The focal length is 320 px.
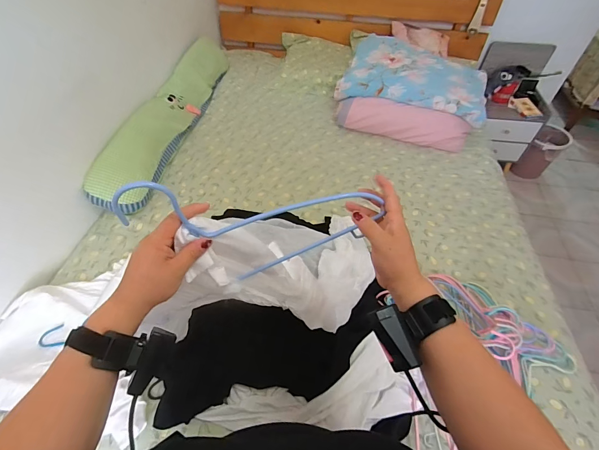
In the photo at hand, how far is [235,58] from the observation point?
1818 millimetres

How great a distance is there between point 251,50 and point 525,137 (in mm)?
1666

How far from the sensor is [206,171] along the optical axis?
126.7cm

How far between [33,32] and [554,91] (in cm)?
240.1

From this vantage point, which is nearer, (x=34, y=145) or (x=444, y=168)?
(x=34, y=145)

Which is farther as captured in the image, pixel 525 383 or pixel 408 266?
pixel 525 383

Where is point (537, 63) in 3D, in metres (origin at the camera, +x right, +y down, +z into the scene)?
(1.315, -0.896, 1.787)

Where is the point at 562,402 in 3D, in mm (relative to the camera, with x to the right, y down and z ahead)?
(614, 413, 754)

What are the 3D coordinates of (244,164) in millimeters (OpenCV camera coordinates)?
(-222, -245, 1304)

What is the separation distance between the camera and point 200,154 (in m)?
1.33

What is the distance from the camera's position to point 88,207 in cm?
109.8

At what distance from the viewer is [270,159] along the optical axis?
1.32m

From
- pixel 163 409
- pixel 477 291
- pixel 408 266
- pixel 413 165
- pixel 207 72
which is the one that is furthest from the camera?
pixel 207 72

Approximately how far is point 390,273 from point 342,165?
101.6cm

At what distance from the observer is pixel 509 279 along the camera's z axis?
1.00 metres

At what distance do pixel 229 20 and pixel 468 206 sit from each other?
1.67 metres

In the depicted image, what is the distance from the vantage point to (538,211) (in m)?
1.83

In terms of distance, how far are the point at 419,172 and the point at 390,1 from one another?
1.03 metres

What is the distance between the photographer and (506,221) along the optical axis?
114.3 cm

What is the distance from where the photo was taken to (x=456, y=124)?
135.5 centimetres

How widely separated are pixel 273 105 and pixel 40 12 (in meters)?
0.94

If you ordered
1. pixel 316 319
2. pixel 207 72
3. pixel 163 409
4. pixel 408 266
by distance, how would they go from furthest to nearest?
pixel 207 72 → pixel 163 409 → pixel 316 319 → pixel 408 266
